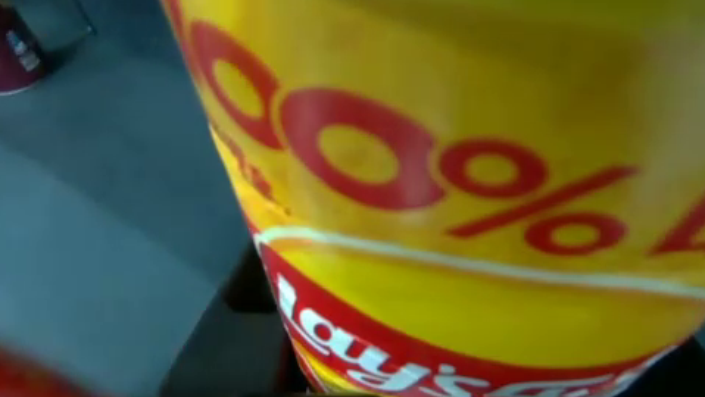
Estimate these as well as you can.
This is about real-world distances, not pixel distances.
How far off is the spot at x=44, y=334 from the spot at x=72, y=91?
About 257 millimetres.
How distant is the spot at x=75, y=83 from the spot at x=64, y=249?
About 205 millimetres.
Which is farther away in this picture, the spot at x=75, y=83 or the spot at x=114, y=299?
The spot at x=75, y=83.
